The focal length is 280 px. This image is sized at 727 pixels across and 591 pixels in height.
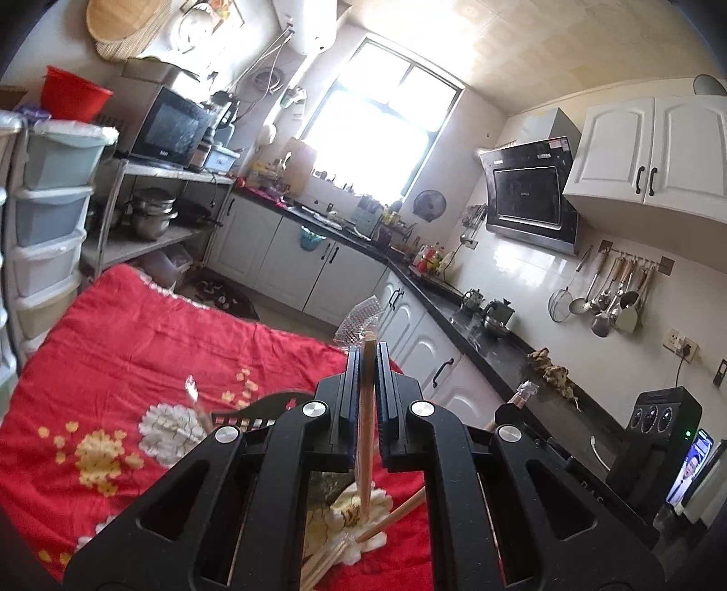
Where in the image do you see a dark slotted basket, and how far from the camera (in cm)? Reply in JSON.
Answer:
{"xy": [255, 416], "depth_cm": 25.2}

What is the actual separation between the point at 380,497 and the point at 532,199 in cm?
158.3

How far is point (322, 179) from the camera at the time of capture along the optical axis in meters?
2.29

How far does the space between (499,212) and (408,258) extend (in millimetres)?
889

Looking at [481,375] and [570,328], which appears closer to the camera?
[481,375]

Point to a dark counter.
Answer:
(500, 364)

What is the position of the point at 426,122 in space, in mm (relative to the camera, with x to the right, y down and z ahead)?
(611, -1615, 2308)

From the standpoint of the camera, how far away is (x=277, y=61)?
1567mm

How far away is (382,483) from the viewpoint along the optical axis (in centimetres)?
37.0

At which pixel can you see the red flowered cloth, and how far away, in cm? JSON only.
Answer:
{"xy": [159, 337], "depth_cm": 40.6}

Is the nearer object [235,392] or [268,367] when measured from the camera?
[235,392]

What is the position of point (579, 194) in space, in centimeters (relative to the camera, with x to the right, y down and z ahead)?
(89.8, -39.7, 85.8)

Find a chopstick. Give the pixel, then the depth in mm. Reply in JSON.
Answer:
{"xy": [366, 409], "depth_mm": 118}

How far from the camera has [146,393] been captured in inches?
11.51

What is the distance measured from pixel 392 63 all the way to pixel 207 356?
115.91 inches

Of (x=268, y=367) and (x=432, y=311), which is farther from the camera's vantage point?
(x=432, y=311)

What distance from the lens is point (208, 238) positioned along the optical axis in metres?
1.74

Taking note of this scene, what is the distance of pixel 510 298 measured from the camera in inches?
58.15

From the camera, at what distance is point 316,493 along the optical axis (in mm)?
266

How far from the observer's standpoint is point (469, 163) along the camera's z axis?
7.770ft

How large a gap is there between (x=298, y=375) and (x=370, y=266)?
149.2 centimetres
